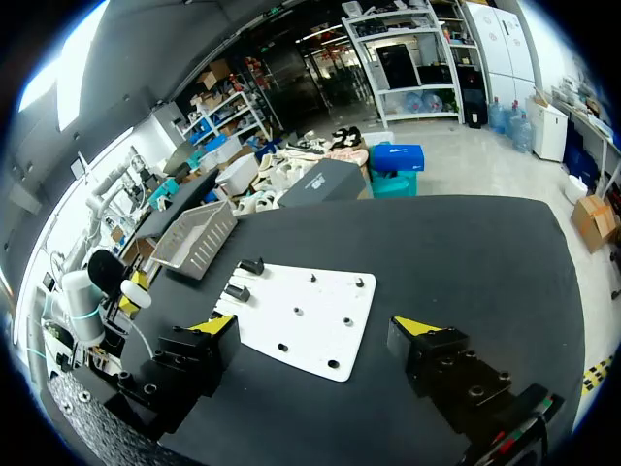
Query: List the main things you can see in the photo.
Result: White board with pegs, black gripper jaws, basket, shoes, shelves, boxes
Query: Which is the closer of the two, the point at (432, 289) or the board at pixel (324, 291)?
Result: The point at (432, 289)
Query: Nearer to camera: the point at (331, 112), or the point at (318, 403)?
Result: The point at (318, 403)
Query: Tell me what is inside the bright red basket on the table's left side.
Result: The basket on the left side of the table is light grey, not bright red, and it looks empty.
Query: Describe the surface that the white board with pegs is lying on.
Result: A dark grey tabletop
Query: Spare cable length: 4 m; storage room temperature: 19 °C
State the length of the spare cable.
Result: 4 m
